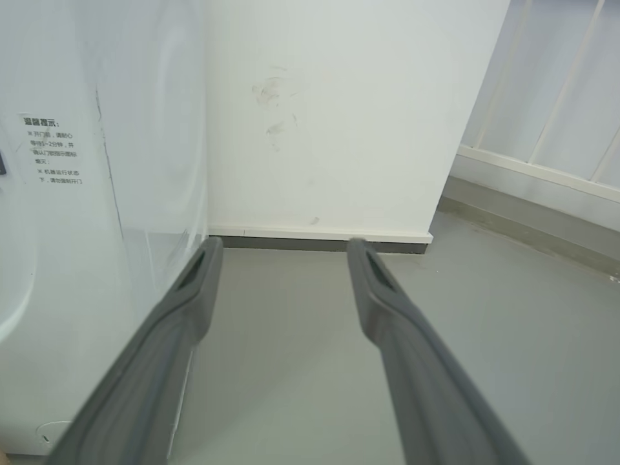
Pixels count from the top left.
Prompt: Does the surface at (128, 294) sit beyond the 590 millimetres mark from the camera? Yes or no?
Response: No.

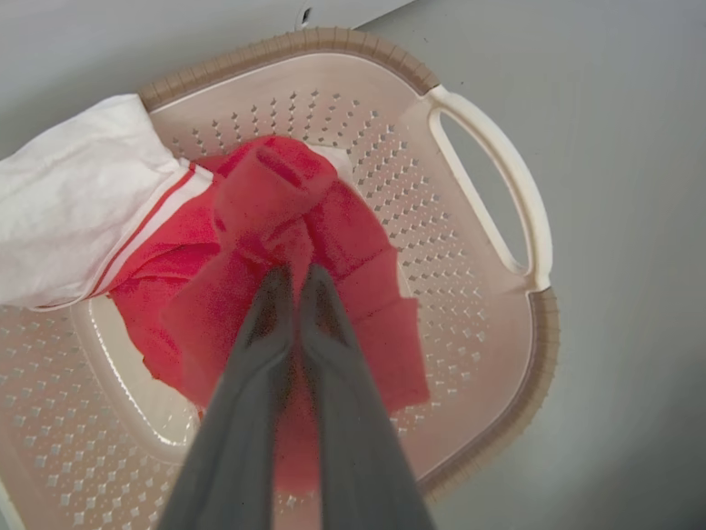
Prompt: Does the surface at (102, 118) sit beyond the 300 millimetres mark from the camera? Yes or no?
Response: No.

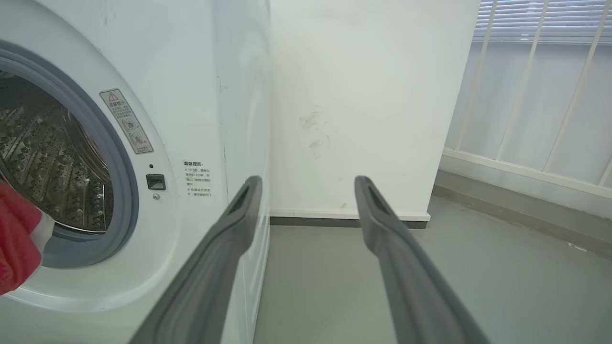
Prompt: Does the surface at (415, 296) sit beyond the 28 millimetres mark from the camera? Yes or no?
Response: Yes.

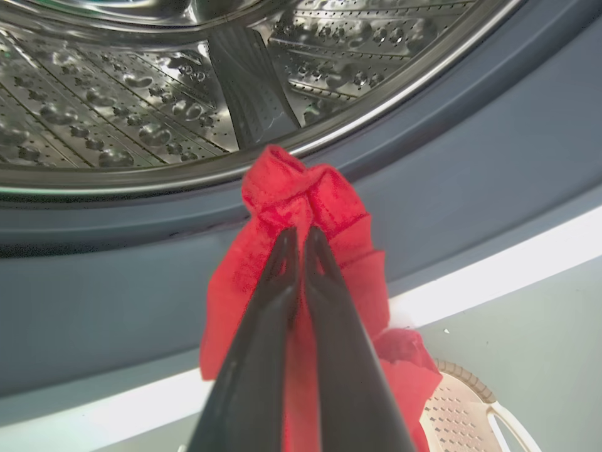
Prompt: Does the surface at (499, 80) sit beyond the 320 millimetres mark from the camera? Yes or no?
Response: No.

